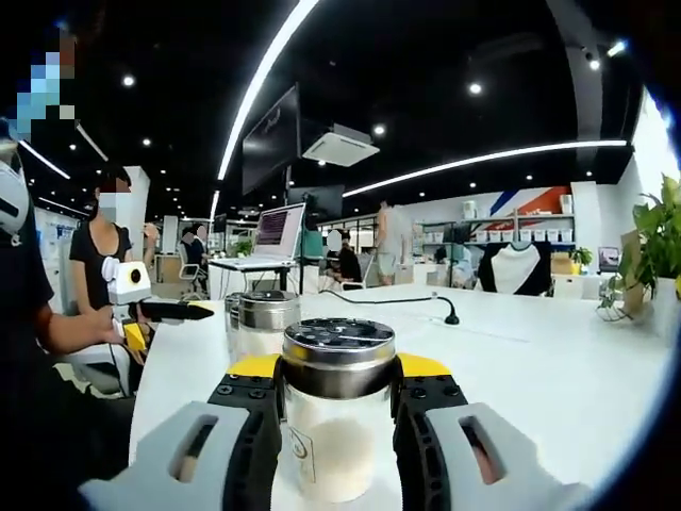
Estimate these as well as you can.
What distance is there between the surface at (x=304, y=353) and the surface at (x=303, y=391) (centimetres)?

Roughly 2.0 centimetres.

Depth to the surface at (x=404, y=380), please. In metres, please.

Roughly 0.077 metres.

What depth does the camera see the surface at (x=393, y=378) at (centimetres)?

Roughly 9.2 centimetres.

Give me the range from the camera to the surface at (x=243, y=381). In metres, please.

Roughly 0.071 metres.

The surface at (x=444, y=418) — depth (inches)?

Roughly 2.1 inches.

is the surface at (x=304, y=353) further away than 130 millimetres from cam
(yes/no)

No.

